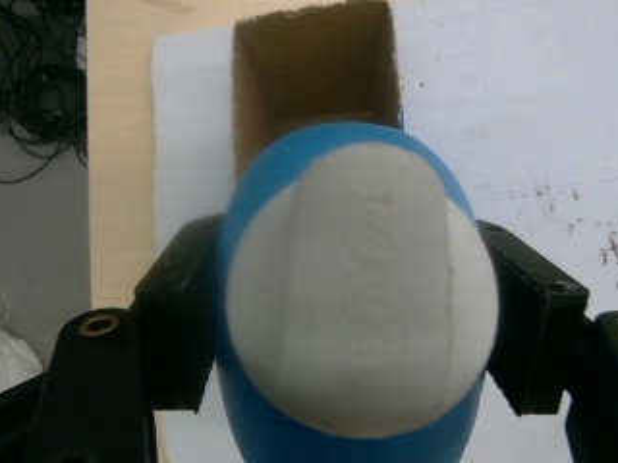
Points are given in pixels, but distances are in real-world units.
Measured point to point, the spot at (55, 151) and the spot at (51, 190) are 0.116m apart.
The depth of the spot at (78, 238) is 1.173m.
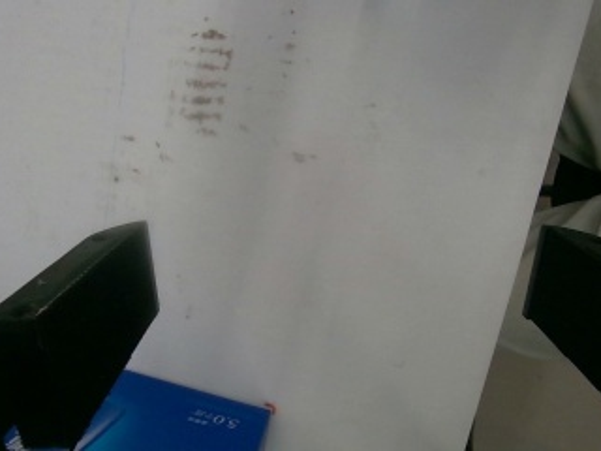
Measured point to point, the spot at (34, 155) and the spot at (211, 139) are 0.139m apart.
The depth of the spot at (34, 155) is 0.307m.
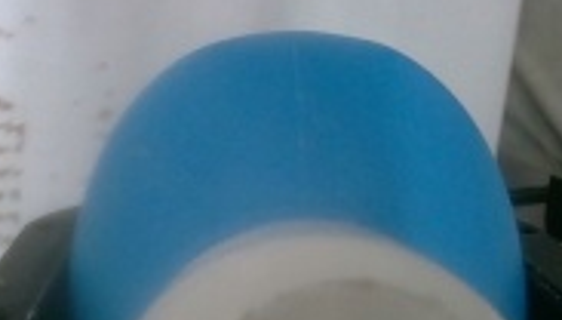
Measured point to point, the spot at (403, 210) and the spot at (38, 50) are 0.281m apart.
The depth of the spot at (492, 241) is 0.086m.
